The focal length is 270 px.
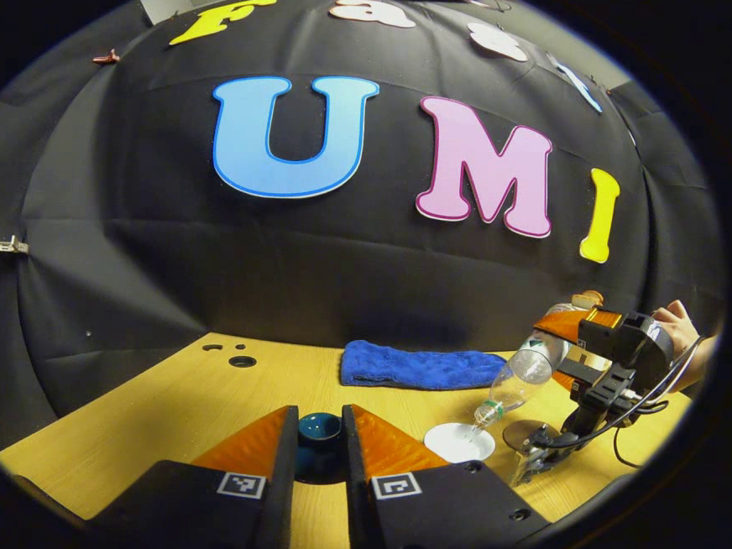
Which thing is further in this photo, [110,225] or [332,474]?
[110,225]

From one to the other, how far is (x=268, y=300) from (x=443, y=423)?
0.41 metres

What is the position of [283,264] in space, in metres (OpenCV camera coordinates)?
(-0.155, -0.021, 0.482)

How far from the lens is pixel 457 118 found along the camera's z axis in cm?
42.6

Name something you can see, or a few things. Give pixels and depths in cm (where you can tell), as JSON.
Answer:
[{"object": "wooden table", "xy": [171, 405], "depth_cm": 23.6}, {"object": "dark teal teacup lid", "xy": [319, 432], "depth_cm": 10.9}, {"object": "blue cloth", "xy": [419, 368], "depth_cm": 46.9}, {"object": "coaster", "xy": [522, 431]}]

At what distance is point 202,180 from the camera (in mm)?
398

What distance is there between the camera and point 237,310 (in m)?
0.52

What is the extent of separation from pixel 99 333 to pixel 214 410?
0.52 metres

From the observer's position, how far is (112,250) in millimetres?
391

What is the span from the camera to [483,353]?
495mm

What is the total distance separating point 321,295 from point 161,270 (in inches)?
14.08

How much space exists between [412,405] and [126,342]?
0.69 m

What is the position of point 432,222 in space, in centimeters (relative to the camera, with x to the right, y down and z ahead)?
(12.7, -10.9, 47.7)

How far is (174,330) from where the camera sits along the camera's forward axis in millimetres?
501

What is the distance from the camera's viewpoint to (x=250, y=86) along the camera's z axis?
35.2 cm

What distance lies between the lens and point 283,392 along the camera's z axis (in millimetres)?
350

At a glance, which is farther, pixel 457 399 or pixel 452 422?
pixel 457 399

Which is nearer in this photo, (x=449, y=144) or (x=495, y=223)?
(x=449, y=144)
